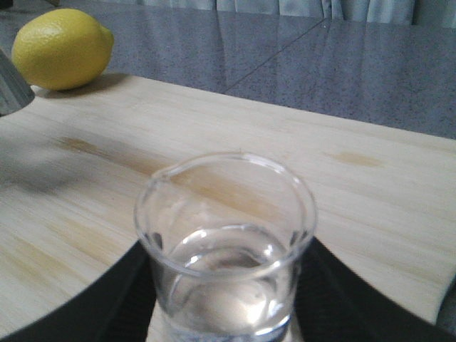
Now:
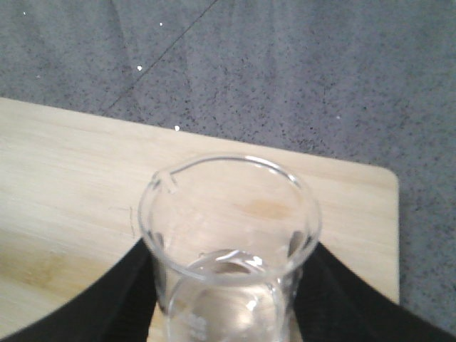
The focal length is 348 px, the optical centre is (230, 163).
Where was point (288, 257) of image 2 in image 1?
moved
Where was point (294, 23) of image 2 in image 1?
[385, 45]
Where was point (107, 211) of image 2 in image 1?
[222, 148]
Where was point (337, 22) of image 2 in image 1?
[427, 46]
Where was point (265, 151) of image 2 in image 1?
[353, 123]
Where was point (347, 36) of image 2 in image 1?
[436, 56]
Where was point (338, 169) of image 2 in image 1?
[421, 139]
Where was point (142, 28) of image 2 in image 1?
[248, 44]
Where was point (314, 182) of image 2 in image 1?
[397, 146]
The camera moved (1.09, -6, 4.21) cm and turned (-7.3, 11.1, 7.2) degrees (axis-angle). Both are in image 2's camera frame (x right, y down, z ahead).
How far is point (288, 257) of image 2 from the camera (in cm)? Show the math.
In image 1: it moved, so can't triangulate
Depth by eye ≈ 13.0 cm
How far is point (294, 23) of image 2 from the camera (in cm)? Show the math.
In image 1: (385, 45)
Lens distortion: small
Corrected for the turn = (385, 45) rotated by (7.3, -11.1, -7.2) degrees = (298, -12)
Shift in y = -12 - 23 = -35 px
Pixels from centre = -12 - 163 = -175 px
Depth = (focal length · move down - pixels from centre · move ahead) / shift = (348 · (-6) - (-175) · 4.21) / (-35) = (-2088 - (-736.75)) / (-35) = -1351.25 / (-35) = 38.6 cm
